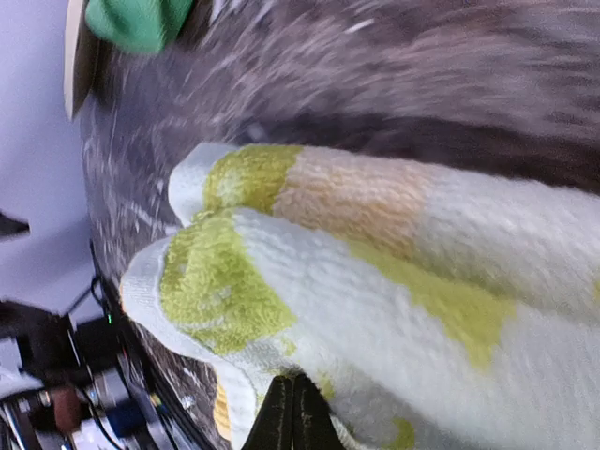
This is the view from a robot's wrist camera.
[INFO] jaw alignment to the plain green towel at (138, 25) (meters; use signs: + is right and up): [-0.072, 0.120]
